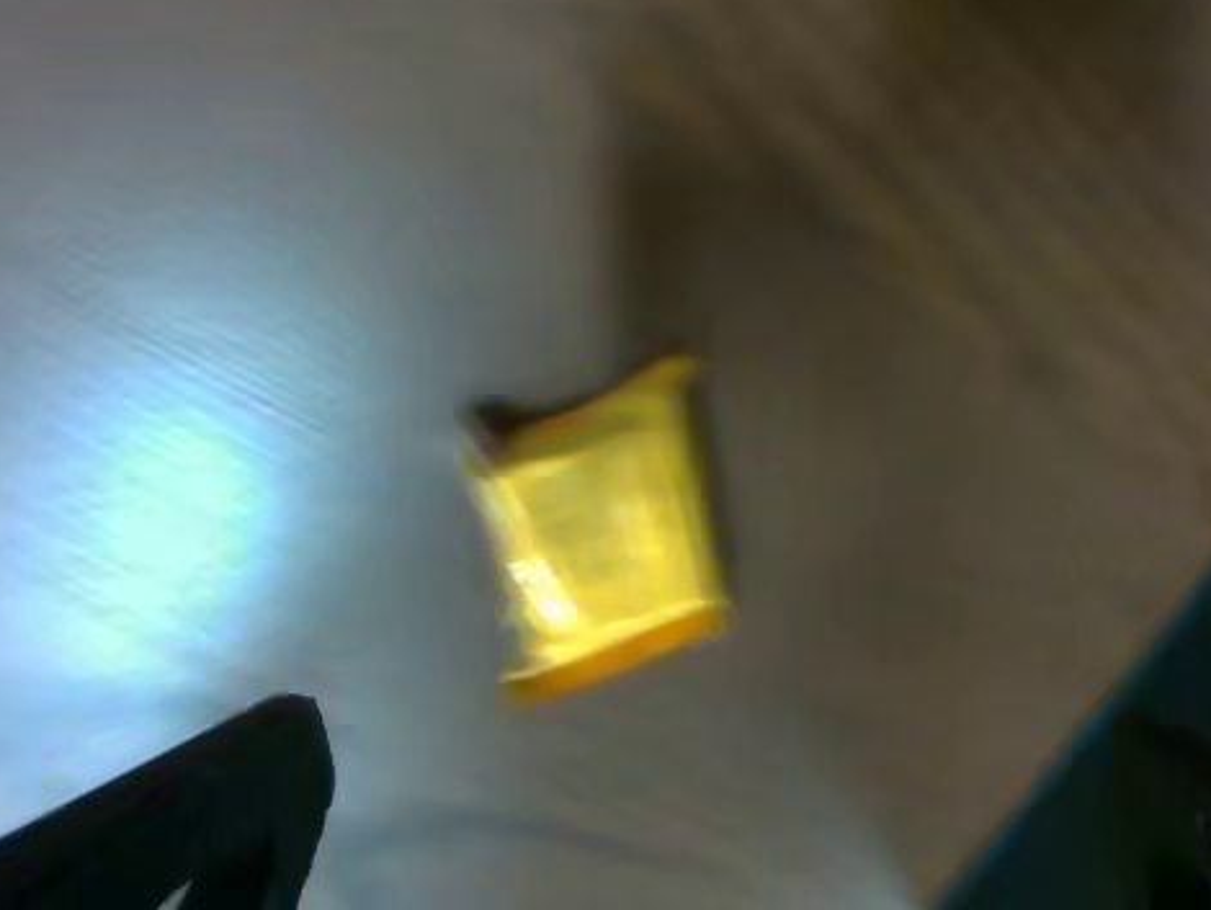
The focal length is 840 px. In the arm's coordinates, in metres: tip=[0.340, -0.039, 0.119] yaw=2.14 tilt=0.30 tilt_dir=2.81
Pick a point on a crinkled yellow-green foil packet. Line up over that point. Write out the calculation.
Crinkled yellow-green foil packet: at (588, 475)
Where the gripper would land: (597, 478)
Error right in the picture ~ -0.002 m
Error up in the picture ~ 0.000 m
Picture right, in the arm's axes = (cos(yaw), sin(yaw)) = (cos(2.14), sin(2.14)) = (-0.539, 0.842)
Picture up, in the arm's axes = (-sin(yaw), cos(yaw)) = (-0.842, -0.539)
Move = error right * picture right + error up * picture up = -0.002 * (-0.539, 0.842) + 0.000 * (-0.842, -0.539) = (0.001, -0.002) m
Goal = tip + move = (0.340, -0.039) + (0.001, -0.002) = (0.341, -0.041) m
Length of the move = sqrt(0.001**2 + (-0.002)**2) = 0.002 m
Lined up to begin with (within 0.02 m)? 0.002 < 0.02, so yes
